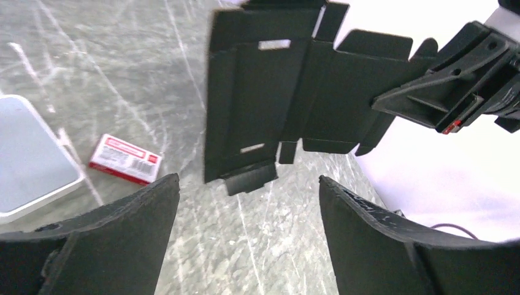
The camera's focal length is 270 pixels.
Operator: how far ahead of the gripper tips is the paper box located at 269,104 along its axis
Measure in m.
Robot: 0.112
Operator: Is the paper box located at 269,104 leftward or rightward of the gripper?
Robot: right
